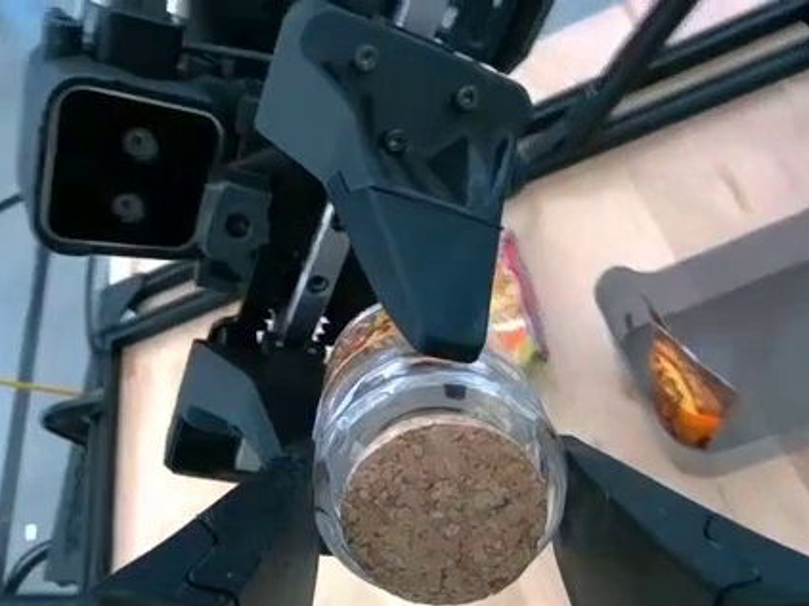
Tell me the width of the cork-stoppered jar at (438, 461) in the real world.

roughly 4.0 centimetres

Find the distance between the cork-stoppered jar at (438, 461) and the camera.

Roughly 8.8 centimetres from the viewpoint.

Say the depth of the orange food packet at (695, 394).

Maybe 33.3 centimetres.

